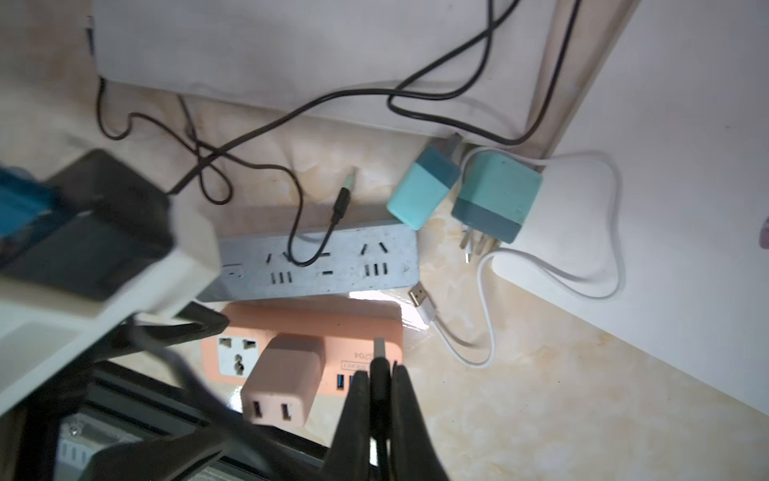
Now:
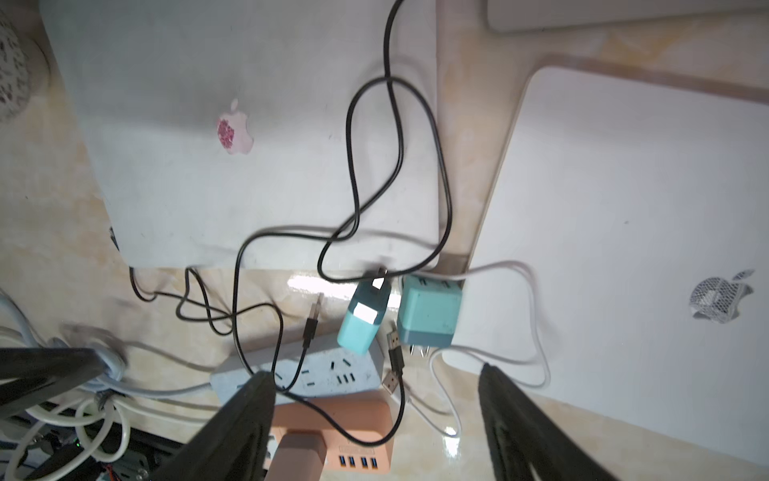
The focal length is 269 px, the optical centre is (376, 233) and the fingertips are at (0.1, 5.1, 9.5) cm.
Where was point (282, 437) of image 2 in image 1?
[271, 340]
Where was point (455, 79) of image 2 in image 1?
out of view
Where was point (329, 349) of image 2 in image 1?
[365, 227]
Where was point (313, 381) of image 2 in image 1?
[331, 269]
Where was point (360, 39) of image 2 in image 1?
out of view
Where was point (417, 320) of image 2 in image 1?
[490, 195]
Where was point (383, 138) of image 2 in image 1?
out of view
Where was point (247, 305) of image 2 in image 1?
[258, 163]
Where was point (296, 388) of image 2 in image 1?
[306, 276]
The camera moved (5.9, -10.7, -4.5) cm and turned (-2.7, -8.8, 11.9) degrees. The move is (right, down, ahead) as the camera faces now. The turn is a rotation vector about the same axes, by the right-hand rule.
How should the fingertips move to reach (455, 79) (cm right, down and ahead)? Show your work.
Same point in image 1: out of view, so can't triangulate
Estimated depth ≈ 17.9 cm
Right of the camera ≈ 5.3 cm
Down from the camera ≈ -9.6 cm
From the fingertips = (right, down, depth) - fingertips = (5.3, -9.6, 17.9) - (0.1, 5.1, 9.5) = (5.2, -14.7, 8.4) cm
Between the fingers? no
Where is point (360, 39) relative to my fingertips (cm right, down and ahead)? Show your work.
Same point in image 1: out of view, so can't triangulate
Estimated depth ≈ 17.4 cm
Right of the camera ≈ -1.0 cm
Down from the camera ≈ -11.7 cm
From the fingertips = (right, down, depth) - fingertips = (-1.0, -11.7, 17.4) - (0.1, 5.1, 9.5) = (-1.1, -16.8, 7.9) cm
Between the fingers? no
